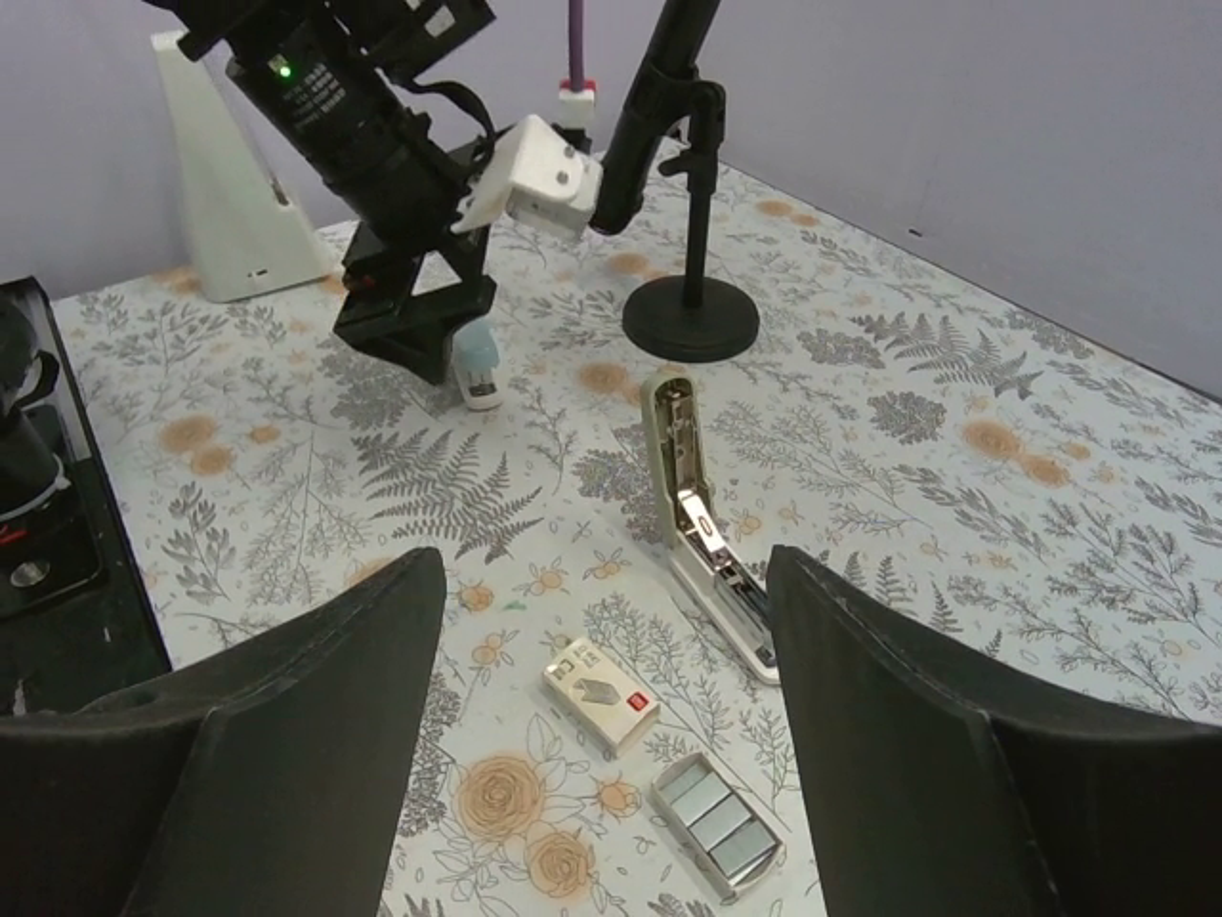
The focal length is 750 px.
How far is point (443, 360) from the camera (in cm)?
45.7
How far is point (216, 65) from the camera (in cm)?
57.5
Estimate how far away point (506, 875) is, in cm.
32.3
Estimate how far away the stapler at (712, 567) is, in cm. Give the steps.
Physical size ≈ 16.1 cm
Endpoints: (649, 381), (747, 668)
Size in pixels = √((747 − 649)² + (668 − 381)²) = 303 px
Distance = focal length × physical size / size in pixels = 750 × 16.1 / 303 = 39.9 cm
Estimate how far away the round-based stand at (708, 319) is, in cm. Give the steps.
Physical size ≈ 11.1 cm
Endpoints: (623, 319), (758, 319)
Size in pixels = 758 − 623 = 135 px
Distance = focal length × physical size / size in pixels = 750 × 11.1 / 135 = 61.7 cm
